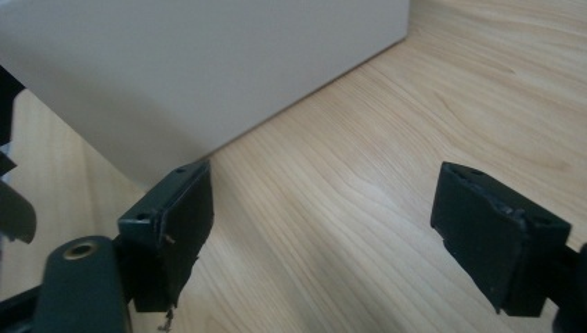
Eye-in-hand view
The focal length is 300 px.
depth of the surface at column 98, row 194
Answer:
I'd say 248 millimeters.
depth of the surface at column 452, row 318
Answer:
I'd say 147 millimeters.
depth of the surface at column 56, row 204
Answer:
I'd say 251 millimeters.
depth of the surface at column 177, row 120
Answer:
I'd say 215 millimeters.
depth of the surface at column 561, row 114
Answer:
I'd say 205 millimeters.
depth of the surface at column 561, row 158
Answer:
I'd say 185 millimeters.
